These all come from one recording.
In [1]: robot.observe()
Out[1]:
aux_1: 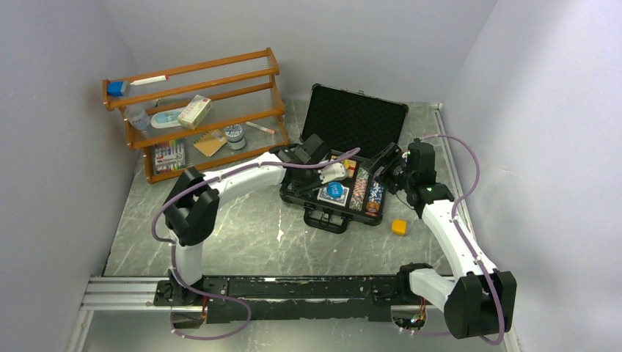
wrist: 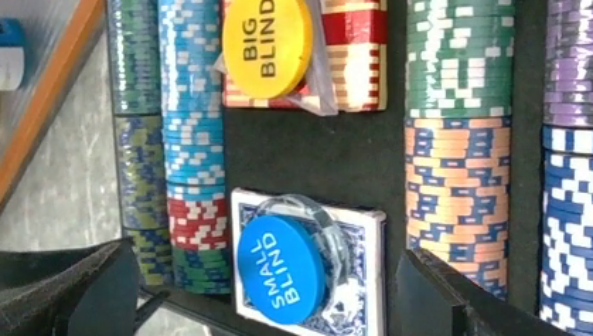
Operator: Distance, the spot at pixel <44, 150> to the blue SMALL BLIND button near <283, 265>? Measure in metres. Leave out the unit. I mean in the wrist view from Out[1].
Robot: 0.401
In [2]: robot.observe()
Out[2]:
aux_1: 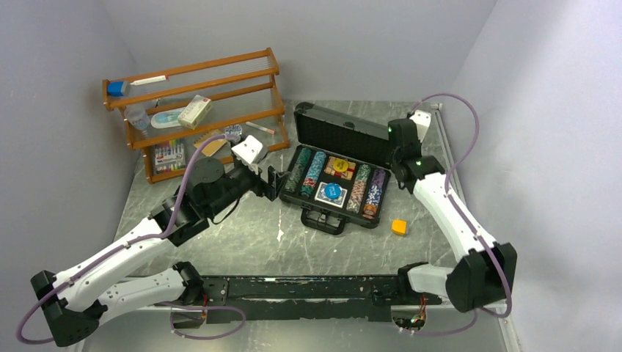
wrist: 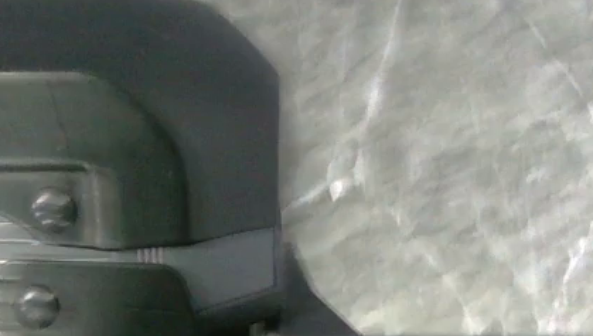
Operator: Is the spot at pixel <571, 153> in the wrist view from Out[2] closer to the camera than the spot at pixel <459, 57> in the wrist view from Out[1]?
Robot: no
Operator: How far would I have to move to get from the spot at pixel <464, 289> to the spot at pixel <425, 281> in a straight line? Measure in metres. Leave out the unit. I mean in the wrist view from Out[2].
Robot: 0.023
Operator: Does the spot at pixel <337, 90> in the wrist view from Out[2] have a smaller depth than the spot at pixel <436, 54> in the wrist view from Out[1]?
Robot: no
